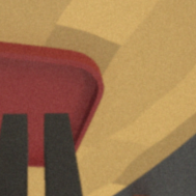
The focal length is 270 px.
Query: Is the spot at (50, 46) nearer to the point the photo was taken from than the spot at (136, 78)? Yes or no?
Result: Yes.
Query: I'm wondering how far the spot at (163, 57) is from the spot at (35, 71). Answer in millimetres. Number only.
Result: 104
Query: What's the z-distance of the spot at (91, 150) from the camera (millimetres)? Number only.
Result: 298
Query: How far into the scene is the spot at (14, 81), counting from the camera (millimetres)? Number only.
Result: 203
